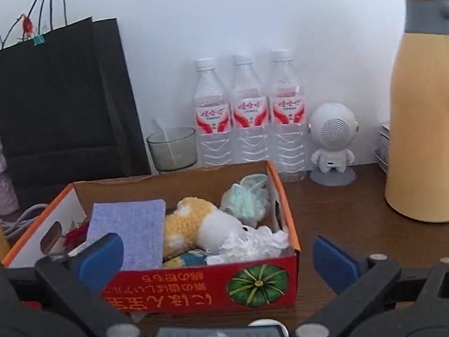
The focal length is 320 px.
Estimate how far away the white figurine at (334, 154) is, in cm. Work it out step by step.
Physical span ≈ 13.9 cm
Opposite edges: (334, 103), (334, 185)
Span in the image = 185 - 103 = 82 px
Depth = focal length * physical span / span in the image = 320 * 13.9 / 82 = 54.2 cm
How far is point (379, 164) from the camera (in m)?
0.564
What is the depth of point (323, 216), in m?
0.446
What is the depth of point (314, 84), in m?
0.543
